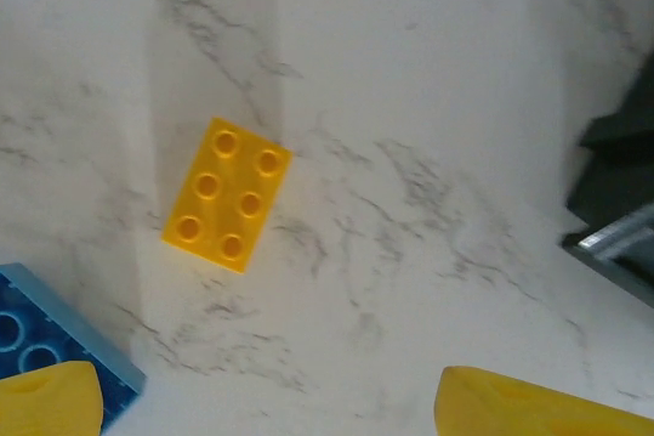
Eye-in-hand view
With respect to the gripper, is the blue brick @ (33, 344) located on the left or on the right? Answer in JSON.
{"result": "left"}
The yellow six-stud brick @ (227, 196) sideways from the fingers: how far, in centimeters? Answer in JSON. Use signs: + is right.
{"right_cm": -1.5}
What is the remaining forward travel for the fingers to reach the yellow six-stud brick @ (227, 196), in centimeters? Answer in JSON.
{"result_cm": 8.4}
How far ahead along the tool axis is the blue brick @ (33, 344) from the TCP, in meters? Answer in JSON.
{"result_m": 0.049}
